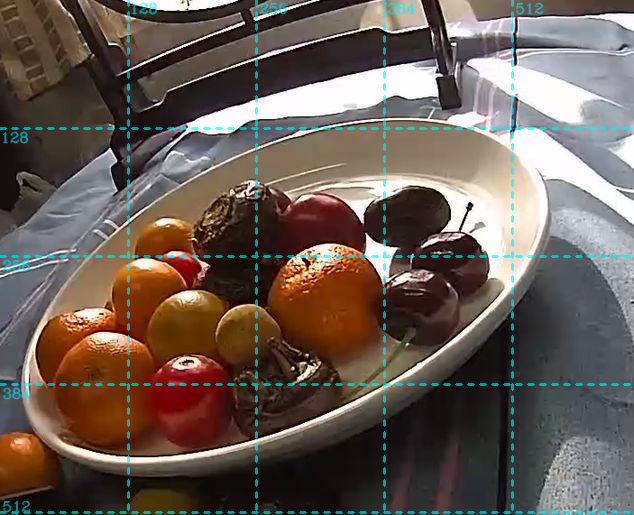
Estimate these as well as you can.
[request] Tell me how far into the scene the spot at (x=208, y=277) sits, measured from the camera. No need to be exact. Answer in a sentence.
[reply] That's 240 millimeters.
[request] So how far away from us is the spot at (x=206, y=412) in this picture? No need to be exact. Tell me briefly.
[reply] About 176 millimeters.
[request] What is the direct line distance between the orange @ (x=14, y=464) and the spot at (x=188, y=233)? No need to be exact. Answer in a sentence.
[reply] It comes to 153 millimeters.
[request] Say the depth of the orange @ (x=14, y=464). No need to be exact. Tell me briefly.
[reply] 171 millimeters, roughly.
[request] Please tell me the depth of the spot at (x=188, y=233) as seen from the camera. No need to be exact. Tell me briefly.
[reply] Approximately 291 millimeters.
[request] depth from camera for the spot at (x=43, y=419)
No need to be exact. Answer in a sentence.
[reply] The depth is 197 millimeters.
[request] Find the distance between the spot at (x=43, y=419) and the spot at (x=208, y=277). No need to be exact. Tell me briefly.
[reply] 93 millimeters
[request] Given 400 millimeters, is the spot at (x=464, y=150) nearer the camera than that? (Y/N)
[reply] Y
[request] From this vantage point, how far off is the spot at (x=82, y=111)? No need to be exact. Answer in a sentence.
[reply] It's 1381 millimeters away.
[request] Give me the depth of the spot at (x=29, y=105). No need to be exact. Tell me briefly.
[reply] 1470 millimeters, roughly.
